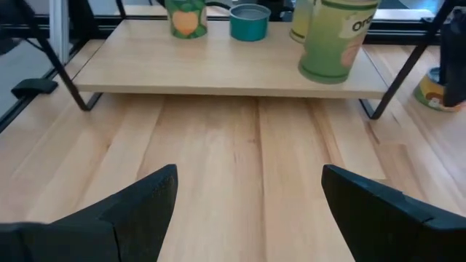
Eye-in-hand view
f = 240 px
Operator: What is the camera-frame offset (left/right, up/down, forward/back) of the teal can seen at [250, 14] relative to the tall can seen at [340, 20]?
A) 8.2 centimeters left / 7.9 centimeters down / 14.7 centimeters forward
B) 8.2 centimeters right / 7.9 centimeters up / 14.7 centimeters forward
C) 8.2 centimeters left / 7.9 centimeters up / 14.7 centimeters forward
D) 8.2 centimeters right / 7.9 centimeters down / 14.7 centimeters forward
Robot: C
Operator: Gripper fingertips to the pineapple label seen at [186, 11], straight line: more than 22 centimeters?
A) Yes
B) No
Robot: A
